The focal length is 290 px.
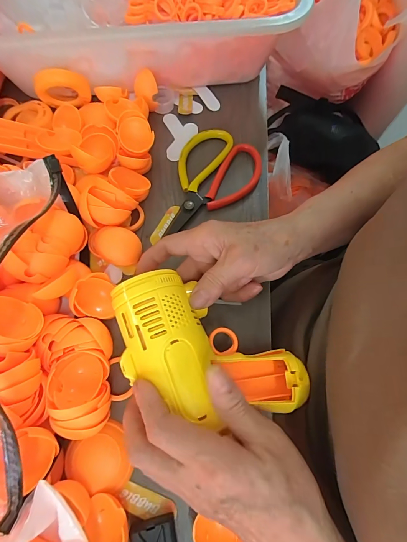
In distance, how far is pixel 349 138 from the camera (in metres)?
0.558

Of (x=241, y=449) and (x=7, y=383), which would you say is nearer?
(x=241, y=449)

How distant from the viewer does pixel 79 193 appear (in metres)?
0.286

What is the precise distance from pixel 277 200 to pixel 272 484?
416mm

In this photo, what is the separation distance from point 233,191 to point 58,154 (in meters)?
0.189

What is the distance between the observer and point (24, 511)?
0.596ft

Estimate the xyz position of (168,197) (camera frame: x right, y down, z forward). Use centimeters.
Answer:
(-3.8, -8.0, 31.7)

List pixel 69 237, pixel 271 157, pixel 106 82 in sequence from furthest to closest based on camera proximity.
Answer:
pixel 271 157 → pixel 106 82 → pixel 69 237

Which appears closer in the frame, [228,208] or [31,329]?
[31,329]

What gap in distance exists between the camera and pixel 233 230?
0.755 ft

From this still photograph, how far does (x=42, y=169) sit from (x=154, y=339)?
0.184 metres

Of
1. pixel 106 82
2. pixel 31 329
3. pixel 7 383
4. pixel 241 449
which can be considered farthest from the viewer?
pixel 106 82

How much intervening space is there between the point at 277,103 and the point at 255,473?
67.1 centimetres

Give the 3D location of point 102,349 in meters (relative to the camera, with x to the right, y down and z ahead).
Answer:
(-0.082, 0.064, 0.236)

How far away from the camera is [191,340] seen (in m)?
0.211

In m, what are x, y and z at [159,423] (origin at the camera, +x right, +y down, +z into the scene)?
(-0.026, 0.090, 0.172)

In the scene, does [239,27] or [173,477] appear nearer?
[173,477]

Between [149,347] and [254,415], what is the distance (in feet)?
0.268

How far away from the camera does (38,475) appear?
204 millimetres

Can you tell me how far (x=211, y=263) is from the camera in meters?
0.252

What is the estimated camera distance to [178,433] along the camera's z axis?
0.554ft

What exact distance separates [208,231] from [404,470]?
0.597 feet

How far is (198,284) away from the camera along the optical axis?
0.235m
